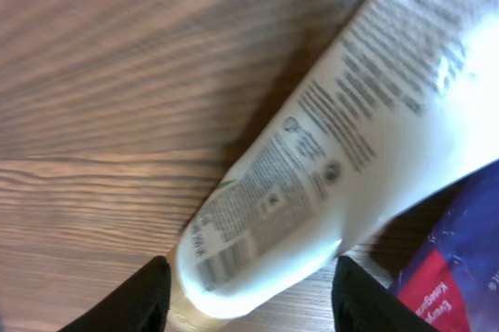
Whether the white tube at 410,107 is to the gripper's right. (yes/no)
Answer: yes
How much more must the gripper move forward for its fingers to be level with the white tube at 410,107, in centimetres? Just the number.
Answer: 1.2
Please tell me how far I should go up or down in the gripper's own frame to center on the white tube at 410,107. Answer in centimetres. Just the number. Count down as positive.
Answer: -5.0
